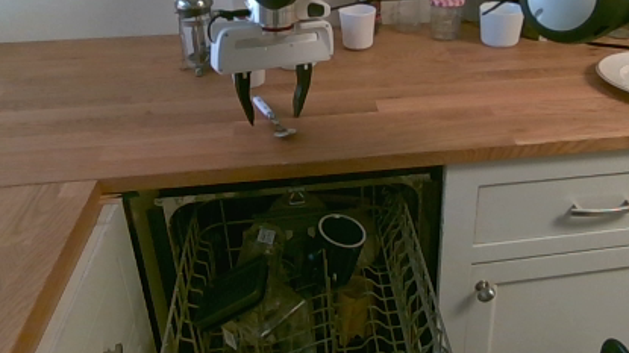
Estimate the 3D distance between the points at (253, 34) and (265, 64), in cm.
5.5
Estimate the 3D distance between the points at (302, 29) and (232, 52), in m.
0.12
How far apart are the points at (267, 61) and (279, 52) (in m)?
0.02
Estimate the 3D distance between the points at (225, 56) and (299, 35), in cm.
12.6
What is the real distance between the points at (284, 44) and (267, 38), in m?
0.03
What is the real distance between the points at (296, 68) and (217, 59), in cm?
14.3
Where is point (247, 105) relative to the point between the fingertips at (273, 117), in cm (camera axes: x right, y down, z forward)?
-3.4, -2.1, -4.5
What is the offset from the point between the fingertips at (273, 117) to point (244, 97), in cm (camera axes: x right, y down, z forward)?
-3.8, -3.4, -5.3
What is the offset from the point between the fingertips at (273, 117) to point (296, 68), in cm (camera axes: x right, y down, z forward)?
4.0, -8.2, -1.3
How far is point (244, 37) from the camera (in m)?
0.93
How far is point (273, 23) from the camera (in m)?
0.92
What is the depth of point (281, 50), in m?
0.96
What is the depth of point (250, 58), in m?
0.94
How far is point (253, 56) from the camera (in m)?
0.94
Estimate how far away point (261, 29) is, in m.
0.94
